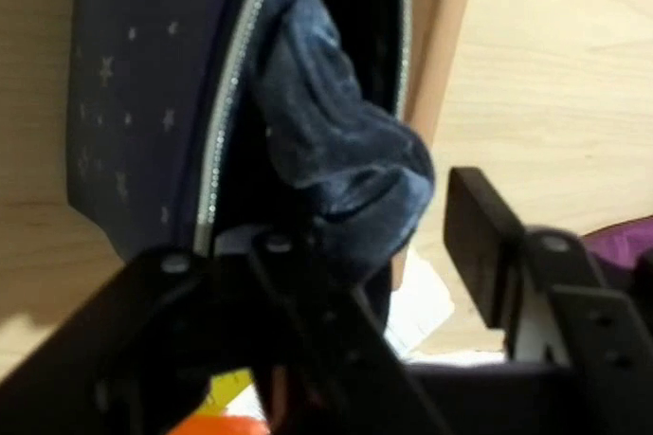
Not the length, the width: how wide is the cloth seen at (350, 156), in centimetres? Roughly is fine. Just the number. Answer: 2
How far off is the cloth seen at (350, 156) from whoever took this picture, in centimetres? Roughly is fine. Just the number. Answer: 13
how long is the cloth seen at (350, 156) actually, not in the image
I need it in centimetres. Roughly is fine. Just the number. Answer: 6
